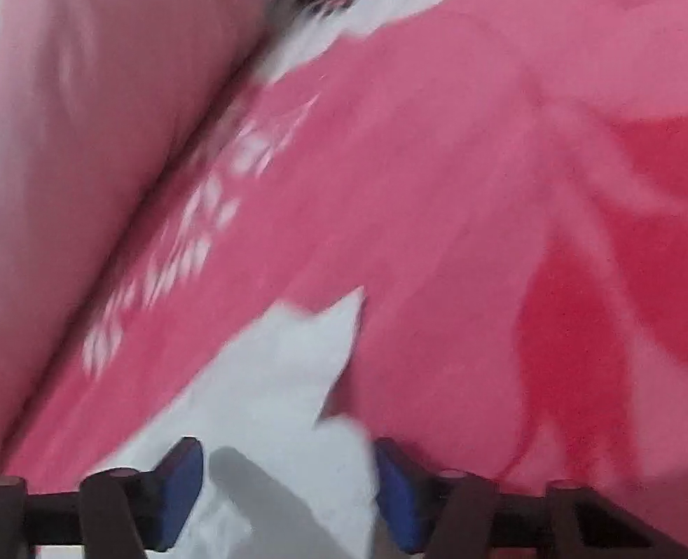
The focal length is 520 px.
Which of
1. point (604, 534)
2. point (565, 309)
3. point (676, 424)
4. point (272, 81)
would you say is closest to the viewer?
point (604, 534)

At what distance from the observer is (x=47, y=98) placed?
9.66 inches

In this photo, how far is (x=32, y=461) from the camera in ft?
0.853

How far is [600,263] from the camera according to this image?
0.132 m

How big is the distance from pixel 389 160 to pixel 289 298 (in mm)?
66

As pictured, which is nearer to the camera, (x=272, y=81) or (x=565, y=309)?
(x=565, y=309)

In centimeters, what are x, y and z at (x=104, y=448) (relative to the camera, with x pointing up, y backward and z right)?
(-7.9, -21.8, -11.2)

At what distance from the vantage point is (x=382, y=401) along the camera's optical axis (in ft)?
0.494

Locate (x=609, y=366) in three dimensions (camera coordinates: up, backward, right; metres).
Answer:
(-0.020, -0.118, 0.067)

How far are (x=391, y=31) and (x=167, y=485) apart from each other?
235mm

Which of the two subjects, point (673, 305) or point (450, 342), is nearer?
point (673, 305)

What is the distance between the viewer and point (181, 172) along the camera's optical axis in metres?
0.304

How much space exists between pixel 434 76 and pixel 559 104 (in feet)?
0.205

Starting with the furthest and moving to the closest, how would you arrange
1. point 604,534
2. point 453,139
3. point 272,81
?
point 272,81 → point 453,139 → point 604,534

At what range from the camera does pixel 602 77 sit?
0.159m

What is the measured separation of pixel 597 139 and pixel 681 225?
42 millimetres

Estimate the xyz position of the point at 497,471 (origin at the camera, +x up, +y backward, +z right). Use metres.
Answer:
(-0.047, -0.121, 0.040)

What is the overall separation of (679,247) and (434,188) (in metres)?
0.087

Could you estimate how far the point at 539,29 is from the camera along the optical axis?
0.618 feet

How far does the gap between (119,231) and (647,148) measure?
0.300 m

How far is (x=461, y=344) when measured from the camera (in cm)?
14.6

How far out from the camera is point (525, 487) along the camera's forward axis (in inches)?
4.53

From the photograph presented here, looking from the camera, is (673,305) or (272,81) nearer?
(673,305)
